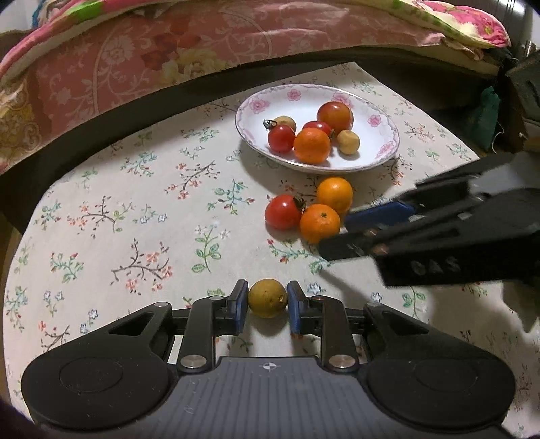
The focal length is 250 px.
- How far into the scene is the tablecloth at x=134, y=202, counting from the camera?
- The camera sees the tablecloth at x=134, y=202 at a depth of 8.8 in.
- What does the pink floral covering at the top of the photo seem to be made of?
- It seems to be made of fabric.
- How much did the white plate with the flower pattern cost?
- The photo can't show what the plate cost, so I can't tell.
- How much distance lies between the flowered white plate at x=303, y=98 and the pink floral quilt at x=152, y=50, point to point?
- The flowered white plate at x=303, y=98 and the pink floral quilt at x=152, y=50 sit about 8.3 in from each other.
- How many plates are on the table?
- One plate.
